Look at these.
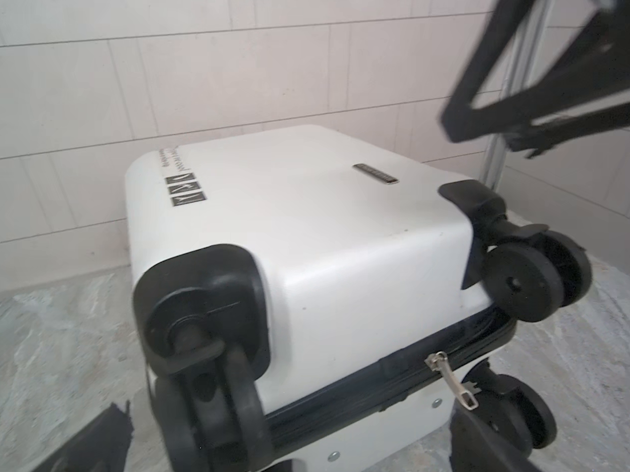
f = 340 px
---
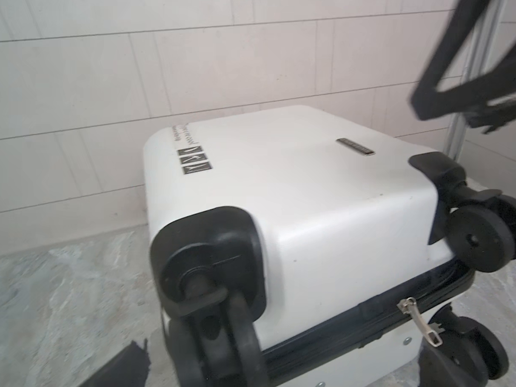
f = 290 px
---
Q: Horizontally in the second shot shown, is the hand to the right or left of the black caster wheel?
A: left
